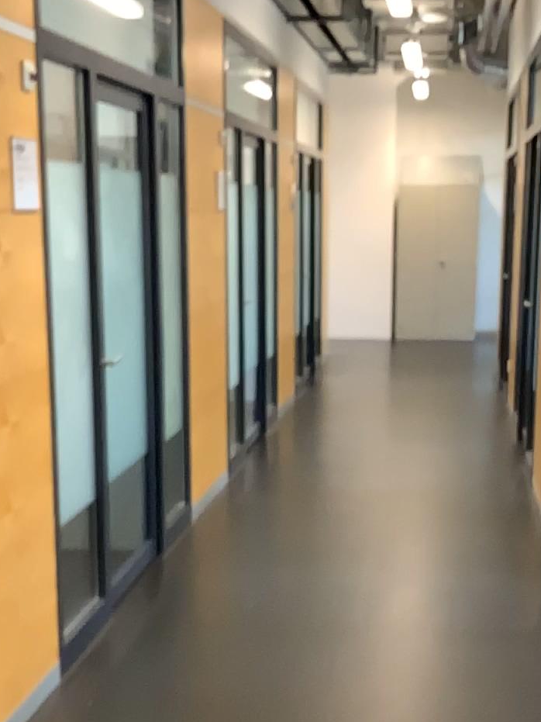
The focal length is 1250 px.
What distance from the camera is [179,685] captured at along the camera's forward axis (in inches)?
162

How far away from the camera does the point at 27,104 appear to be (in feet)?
12.4

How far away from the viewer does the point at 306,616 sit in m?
4.82

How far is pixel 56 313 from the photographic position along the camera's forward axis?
14.4ft

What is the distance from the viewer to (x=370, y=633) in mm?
4625

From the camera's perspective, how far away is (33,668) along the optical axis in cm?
393

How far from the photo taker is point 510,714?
3.87m
